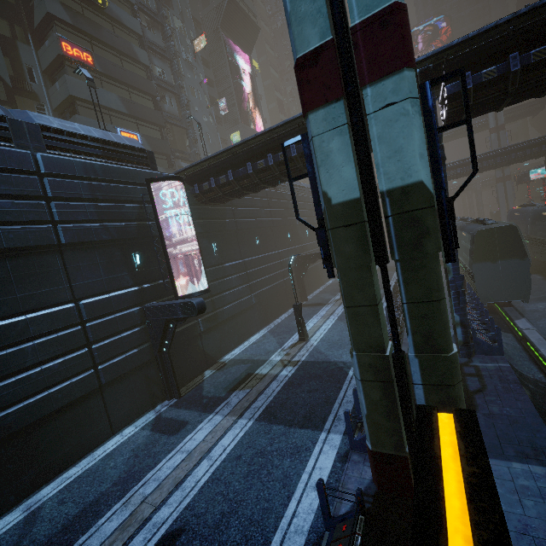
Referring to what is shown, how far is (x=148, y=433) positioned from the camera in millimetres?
11328

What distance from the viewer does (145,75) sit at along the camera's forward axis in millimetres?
28031

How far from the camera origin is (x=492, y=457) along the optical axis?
705 cm

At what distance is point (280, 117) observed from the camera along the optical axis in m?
74.4

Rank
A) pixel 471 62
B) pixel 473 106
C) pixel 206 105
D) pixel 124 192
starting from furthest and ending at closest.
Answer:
pixel 206 105 → pixel 124 192 → pixel 473 106 → pixel 471 62

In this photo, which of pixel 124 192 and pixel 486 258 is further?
pixel 486 258

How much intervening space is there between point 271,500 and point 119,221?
12.7 metres

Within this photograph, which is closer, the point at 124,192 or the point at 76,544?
the point at 76,544

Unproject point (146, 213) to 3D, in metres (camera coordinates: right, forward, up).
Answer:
(-6.62, 14.27, 3.10)

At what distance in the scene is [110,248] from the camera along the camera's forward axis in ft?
41.6

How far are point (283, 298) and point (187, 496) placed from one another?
19486 millimetres

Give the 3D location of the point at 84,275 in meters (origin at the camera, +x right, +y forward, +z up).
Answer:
(-8.00, 11.55, -0.13)

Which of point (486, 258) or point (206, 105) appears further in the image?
point (206, 105)

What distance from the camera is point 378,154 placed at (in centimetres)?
536

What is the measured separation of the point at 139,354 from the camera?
13.0 m

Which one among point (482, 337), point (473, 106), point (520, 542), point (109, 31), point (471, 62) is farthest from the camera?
point (109, 31)

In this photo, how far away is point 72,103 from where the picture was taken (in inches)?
865

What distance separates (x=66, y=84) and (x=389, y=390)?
29298 mm

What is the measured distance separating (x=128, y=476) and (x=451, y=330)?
52.7 feet

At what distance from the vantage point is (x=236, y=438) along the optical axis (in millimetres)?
9852

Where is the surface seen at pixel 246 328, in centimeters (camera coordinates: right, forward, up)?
(-205, 2078, -419)

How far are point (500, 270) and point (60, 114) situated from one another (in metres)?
34.9

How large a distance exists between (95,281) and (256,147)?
10081 mm
